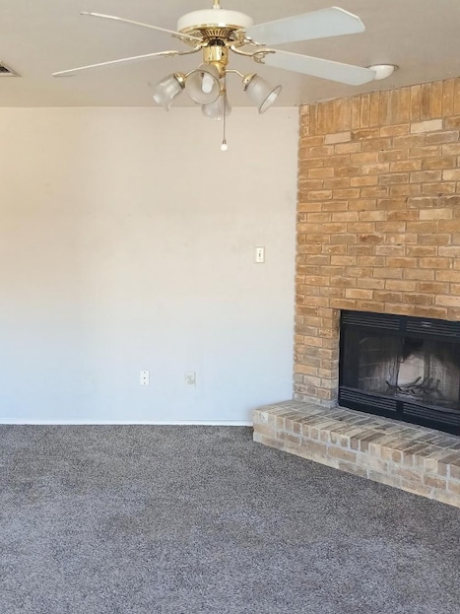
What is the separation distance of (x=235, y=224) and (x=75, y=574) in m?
2.56

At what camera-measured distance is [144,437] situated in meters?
4.05

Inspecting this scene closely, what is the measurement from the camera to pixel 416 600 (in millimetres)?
2214

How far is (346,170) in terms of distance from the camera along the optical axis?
3.89m

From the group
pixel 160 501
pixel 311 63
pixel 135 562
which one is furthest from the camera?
pixel 160 501

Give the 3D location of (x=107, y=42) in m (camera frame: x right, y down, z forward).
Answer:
(-0.57, -1.22, 2.73)

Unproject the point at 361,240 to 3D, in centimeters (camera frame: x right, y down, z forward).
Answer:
(85, -43, 385)

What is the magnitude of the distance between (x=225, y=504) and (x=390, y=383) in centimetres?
149

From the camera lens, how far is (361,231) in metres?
3.84

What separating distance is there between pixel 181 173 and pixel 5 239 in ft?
4.45

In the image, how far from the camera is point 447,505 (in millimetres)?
3027

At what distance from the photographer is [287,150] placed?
4.12 m

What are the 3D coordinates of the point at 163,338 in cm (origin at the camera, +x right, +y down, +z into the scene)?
(-49, 23, 425)

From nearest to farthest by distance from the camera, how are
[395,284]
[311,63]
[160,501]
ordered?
[311,63] → [160,501] → [395,284]

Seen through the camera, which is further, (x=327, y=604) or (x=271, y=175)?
(x=271, y=175)

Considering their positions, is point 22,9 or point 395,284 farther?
point 395,284

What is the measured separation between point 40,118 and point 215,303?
1777 mm

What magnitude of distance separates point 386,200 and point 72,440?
2.62m

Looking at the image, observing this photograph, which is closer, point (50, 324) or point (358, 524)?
point (358, 524)

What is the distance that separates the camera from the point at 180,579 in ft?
7.61

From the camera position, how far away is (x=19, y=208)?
418cm

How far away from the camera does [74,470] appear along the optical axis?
11.3 ft

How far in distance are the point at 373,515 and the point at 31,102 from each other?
3.34 m
